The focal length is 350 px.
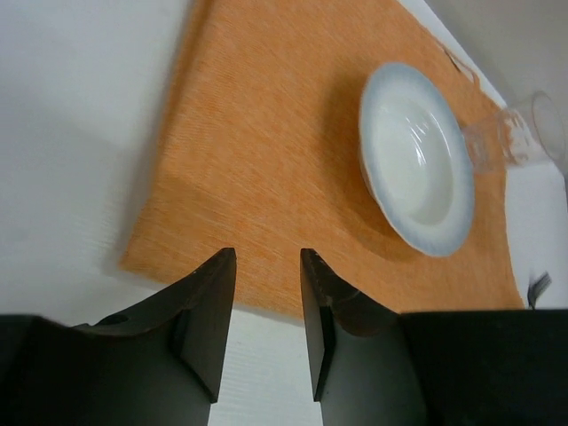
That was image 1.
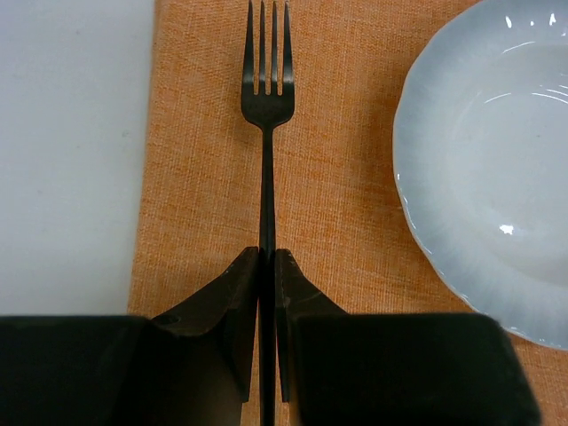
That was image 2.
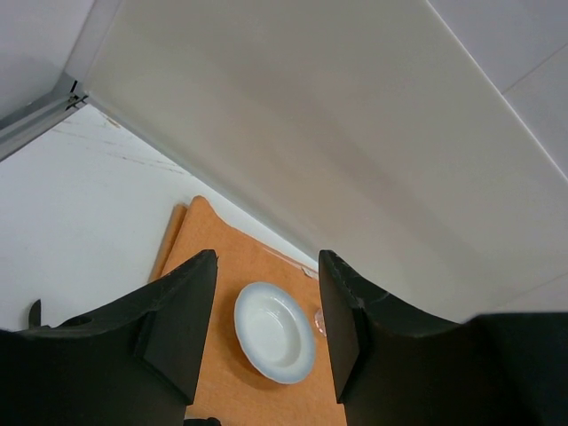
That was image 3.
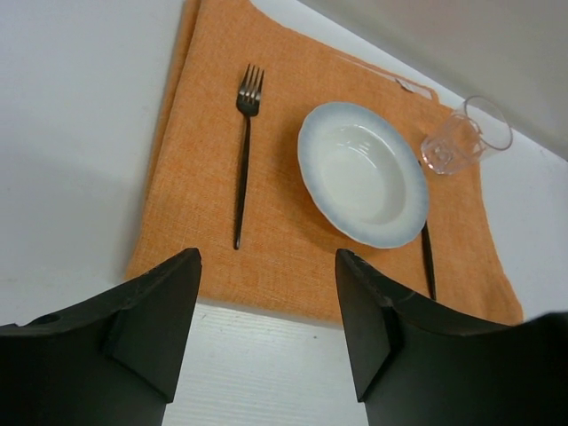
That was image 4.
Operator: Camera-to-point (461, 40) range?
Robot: Close to 57.0 cm.
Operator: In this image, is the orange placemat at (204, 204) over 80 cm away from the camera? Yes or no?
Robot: No
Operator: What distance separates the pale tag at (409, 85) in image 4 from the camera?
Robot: Estimated at 55.5 cm.
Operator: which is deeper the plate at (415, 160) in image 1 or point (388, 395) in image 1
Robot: Probably the plate at (415, 160) in image 1.
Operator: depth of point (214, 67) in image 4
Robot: I'd estimate 36.6 cm.
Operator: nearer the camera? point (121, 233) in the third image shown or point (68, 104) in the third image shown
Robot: Should be point (121, 233) in the third image shown.
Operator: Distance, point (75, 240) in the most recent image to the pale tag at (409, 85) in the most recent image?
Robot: Approximately 51.6 cm.
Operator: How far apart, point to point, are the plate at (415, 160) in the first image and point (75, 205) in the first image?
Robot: About 30.2 cm apart.
